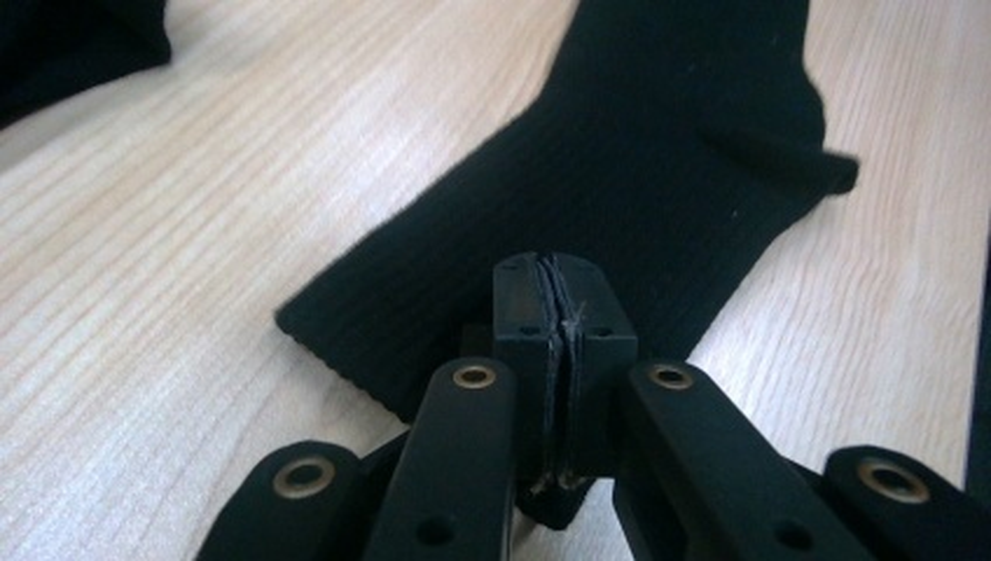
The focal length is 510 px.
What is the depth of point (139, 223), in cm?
12.0
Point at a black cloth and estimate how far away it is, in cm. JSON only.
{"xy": [78, 43], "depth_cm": 12.9}
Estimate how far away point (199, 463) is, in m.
0.098
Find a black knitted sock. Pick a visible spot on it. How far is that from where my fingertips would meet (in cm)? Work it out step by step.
Where the fingertips would meet: at (538, 314), depth ≈ 11.4 cm
Black knitted sock: at (657, 164), depth ≈ 14.1 cm
Forward = object depth - fingertip depth = 14.1 - 11.4 = 2.7 cm
Right of the fingertips ≈ 3.6 cm
Down from the fingertips ≈ -4.0 cm
Straight-line distance = sqrt(forward^2 + right^2 + down^2) = sqrt(2.7^2 + 3.6^2 + (-4.0)^2) = 6.0 cm
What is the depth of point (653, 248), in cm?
12.7
